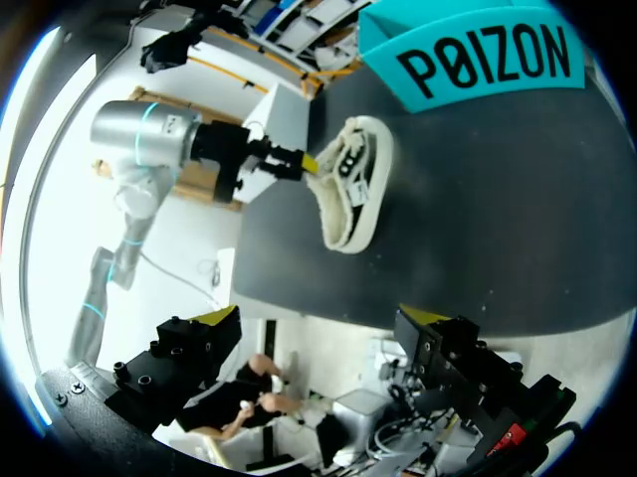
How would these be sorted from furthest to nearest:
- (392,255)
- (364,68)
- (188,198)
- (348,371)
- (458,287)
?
(188,198) → (348,371) → (364,68) → (392,255) → (458,287)

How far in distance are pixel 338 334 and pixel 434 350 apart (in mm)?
1340

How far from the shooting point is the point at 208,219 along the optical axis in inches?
58.14

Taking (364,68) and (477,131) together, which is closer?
(477,131)

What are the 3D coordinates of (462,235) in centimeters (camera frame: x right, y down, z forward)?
(18.5, 0.0, 22.9)

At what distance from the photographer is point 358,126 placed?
33.3cm

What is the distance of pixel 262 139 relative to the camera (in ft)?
0.892

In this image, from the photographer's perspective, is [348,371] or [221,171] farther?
[348,371]

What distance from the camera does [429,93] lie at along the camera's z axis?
0.840 ft

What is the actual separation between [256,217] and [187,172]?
0.992 metres

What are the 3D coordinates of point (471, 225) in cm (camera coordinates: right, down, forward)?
(19.5, -1.3, 22.1)

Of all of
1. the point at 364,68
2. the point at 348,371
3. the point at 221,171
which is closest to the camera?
the point at 221,171

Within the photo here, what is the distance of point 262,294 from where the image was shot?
57.9 centimetres

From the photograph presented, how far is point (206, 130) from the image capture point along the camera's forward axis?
9.30 inches

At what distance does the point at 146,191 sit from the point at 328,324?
4.394 ft

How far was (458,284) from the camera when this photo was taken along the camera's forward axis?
0.717ft

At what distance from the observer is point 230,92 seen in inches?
64.41

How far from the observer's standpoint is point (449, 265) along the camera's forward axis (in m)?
0.234

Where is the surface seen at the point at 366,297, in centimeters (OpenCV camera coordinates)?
(7.5, 10.0, 32.1)

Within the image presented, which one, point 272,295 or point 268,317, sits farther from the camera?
point 268,317

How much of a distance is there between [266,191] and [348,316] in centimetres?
53.0

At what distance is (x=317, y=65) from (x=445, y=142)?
249.6 centimetres

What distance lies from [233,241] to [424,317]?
1681mm
